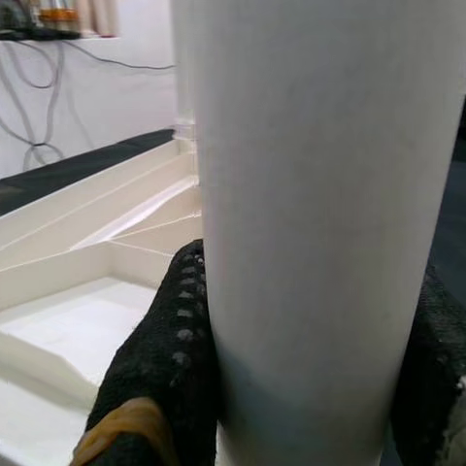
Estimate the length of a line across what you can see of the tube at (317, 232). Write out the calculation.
Actual size ≈ 3.4 cm
Edges: (204, 232), (433, 232)
Apparent size = 433 − 204 = 229 px
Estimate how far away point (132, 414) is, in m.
0.054
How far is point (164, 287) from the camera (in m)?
0.072
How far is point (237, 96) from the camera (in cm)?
5.2
